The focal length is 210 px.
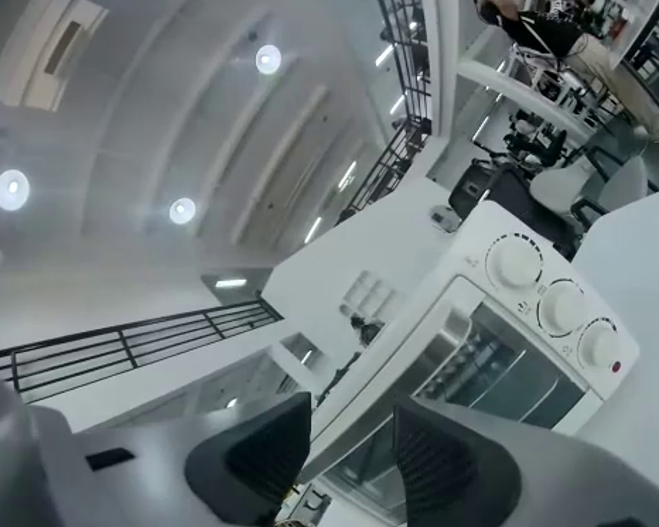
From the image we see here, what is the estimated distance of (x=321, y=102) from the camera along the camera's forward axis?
441.6 cm

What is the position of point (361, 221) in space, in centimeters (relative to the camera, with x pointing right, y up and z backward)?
(56.6, 77.4, -383.2)

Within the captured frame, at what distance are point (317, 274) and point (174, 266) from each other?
2.91 m

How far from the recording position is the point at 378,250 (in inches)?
142.52

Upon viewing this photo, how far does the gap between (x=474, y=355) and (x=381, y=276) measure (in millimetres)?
3431

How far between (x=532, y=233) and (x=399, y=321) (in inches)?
5.78

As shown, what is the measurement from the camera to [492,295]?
0.500 ft

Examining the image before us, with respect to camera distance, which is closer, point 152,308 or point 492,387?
point 492,387

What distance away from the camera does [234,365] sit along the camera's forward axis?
108.82 inches

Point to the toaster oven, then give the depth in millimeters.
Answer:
(519,342), 144 millimeters

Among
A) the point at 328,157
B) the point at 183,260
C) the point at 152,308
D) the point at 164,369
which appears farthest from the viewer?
the point at 328,157

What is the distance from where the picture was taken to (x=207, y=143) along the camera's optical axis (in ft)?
12.22

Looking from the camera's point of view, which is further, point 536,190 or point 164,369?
point 164,369

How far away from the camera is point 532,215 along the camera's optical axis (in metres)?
0.91

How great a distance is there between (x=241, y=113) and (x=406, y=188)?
351.3cm

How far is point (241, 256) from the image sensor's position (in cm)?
543.4

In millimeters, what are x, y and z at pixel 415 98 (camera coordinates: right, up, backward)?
(1695, 3556, -3790)

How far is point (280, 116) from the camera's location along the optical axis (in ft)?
13.77
